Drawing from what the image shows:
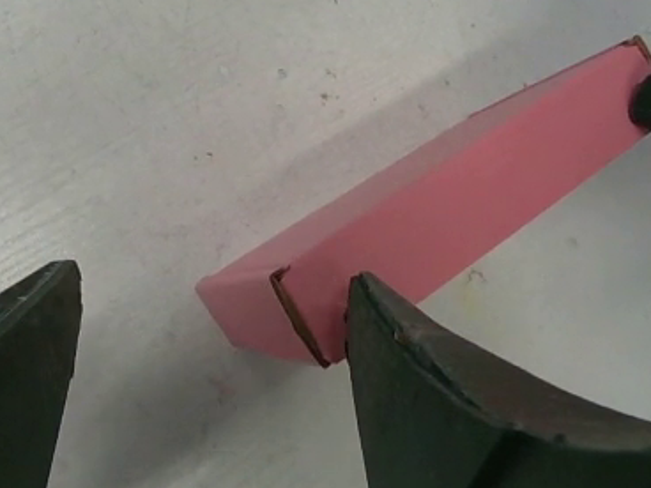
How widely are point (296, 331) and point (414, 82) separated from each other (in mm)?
147

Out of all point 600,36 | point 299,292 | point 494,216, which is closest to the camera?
point 299,292

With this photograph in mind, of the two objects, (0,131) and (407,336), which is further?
(0,131)

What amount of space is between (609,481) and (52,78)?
21.6 centimetres

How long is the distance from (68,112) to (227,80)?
2.23 inches

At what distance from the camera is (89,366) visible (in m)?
0.214

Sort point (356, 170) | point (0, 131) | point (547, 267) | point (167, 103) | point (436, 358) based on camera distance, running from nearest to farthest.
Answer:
point (436, 358) → point (0, 131) → point (167, 103) → point (356, 170) → point (547, 267)

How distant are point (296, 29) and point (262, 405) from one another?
0.442 ft

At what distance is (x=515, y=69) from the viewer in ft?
0.931

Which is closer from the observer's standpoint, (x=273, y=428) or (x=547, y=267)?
(x=273, y=428)

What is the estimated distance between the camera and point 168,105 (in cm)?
23.3

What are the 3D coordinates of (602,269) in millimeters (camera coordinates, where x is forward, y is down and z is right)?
(285, 9, 106)

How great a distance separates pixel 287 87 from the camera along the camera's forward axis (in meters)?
0.250

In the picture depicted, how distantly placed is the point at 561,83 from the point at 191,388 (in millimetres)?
142

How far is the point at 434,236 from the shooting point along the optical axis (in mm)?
168

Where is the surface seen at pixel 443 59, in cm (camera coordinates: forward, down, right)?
(27.3, -7.2, 4.5)

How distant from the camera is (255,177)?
241 mm

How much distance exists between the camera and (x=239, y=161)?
24.0 cm

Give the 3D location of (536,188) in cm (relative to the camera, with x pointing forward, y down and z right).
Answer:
(18.3, -1.4, 5.3)

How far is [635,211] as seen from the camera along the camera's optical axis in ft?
0.965

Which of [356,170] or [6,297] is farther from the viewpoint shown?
[356,170]

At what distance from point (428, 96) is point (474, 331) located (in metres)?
0.089

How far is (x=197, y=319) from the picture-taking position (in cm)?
22.8
